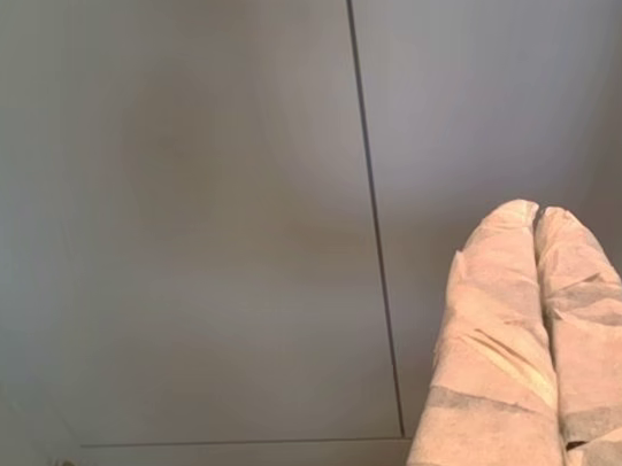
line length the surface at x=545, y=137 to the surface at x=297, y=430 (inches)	24
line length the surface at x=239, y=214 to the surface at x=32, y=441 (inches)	22
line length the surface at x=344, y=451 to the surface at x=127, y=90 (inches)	25
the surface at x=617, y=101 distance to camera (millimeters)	671
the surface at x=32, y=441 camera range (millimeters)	1156
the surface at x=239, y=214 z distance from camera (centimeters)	82
